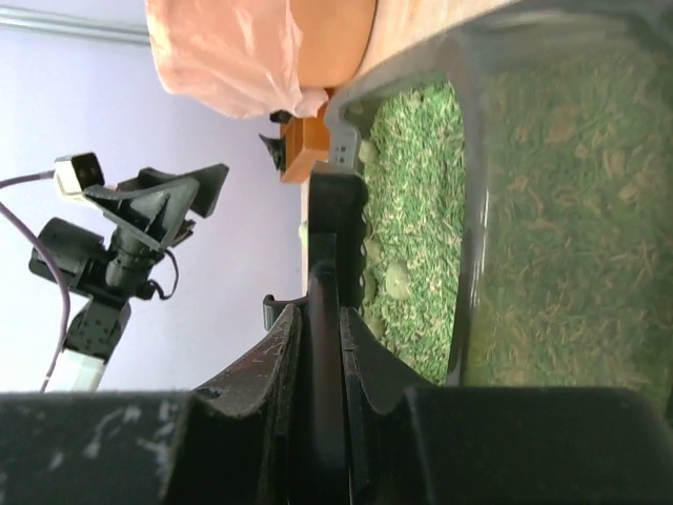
[INFO] the point at <53, 264> camera range: 0.470 meters
[INFO] foreground pick, the point at <460, 34> vs the point at <380, 36>: The point at <460, 34>
[INFO] range to the point at <35, 303>: 0.823 meters
[INFO] the point at <562, 216> z-depth: 0.188 meters
